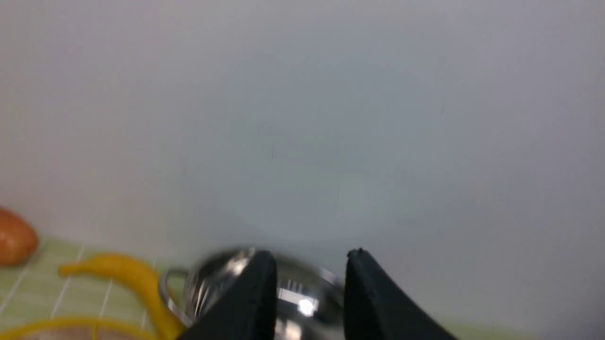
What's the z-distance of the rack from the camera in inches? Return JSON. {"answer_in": null}
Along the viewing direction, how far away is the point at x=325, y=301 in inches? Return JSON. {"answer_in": 24.2}
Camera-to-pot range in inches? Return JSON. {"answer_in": 23.6}
